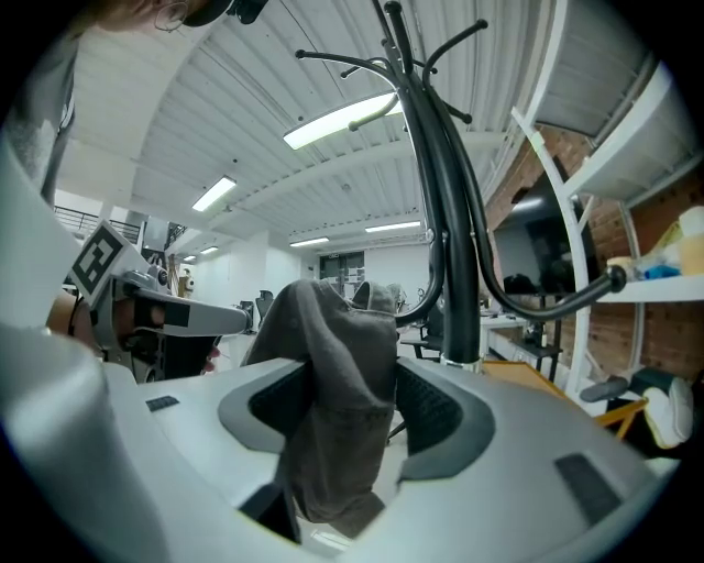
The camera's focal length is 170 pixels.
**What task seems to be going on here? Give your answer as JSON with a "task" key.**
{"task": "handling a grey garment with a gripper beside a coat rack"}

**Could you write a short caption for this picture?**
Gripper holding fabric by a coat rack

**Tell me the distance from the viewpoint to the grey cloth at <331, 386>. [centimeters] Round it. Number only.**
10

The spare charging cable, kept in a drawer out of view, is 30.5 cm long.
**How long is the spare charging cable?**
30.5 cm

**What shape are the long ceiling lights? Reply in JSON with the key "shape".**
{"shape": "rectangular"}

